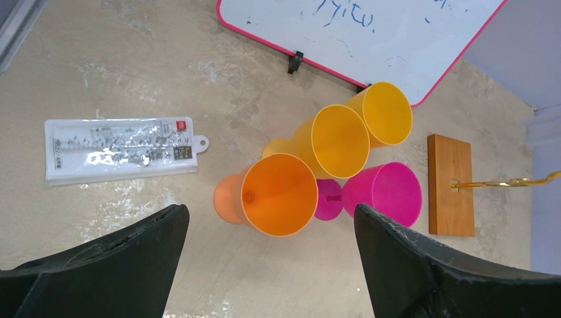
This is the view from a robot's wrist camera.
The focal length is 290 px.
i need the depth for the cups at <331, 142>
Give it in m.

0.388

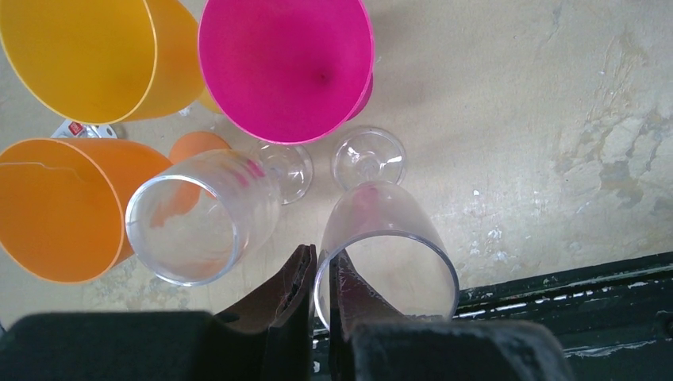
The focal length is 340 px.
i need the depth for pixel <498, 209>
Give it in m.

0.324

